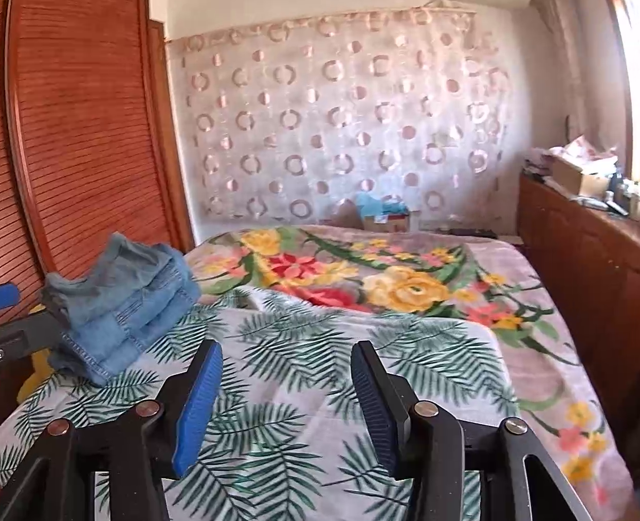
Query: Compare the depth of pixel x=444, y=125 and pixel x=144, y=146. Which is farther?
Result: Pixel x=444, y=125.
Query: Give a pixel on the palm-leaf sheet, and its distance along the optical axis in inches.
Result: x=314, y=432, 12.2 in
Query: Guess how far the wooden wardrobe at x=31, y=148 is from the lens.
Result: Approximately 22.5 in.
Query: depth from camera for pixel x=477, y=464
Result: Approximately 2.6 in.
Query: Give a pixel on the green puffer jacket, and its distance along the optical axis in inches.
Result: Not in frame.
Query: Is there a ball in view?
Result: No.
